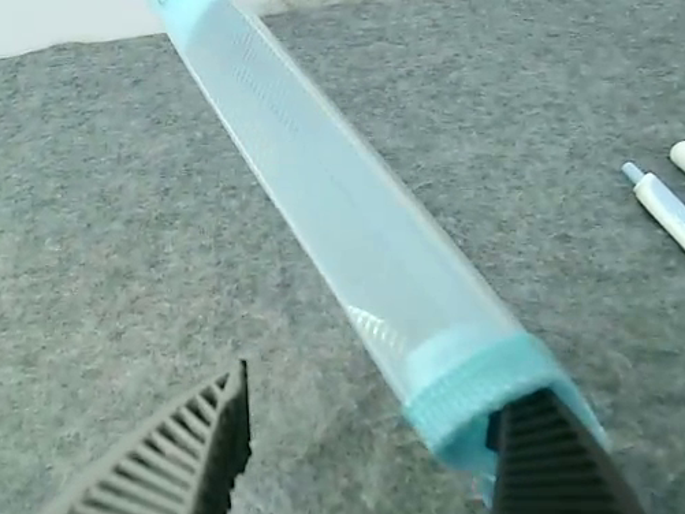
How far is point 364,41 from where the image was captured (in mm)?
367

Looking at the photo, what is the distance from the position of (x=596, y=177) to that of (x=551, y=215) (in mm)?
33

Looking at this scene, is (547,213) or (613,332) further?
(547,213)

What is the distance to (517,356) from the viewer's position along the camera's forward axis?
0.360 feet

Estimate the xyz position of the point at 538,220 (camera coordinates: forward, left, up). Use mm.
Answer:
(268, -83, 15)

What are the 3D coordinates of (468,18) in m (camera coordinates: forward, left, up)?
(0.377, -0.075, 0.142)

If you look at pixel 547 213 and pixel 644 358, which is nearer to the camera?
pixel 644 358

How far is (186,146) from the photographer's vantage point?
0.315m

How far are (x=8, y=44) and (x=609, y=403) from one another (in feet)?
1.246

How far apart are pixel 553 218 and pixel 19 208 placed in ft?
0.803

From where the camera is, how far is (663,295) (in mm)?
239

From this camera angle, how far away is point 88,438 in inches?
8.35

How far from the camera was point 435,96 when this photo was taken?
0.331 metres

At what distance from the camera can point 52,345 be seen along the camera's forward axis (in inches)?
9.39

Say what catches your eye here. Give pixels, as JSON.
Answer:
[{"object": "pouch", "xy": [332, 207]}]

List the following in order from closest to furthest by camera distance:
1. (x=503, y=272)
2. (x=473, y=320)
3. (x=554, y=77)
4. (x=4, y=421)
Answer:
(x=473, y=320)
(x=4, y=421)
(x=503, y=272)
(x=554, y=77)

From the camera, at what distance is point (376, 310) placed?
0.408 feet

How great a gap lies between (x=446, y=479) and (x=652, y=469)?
0.065m
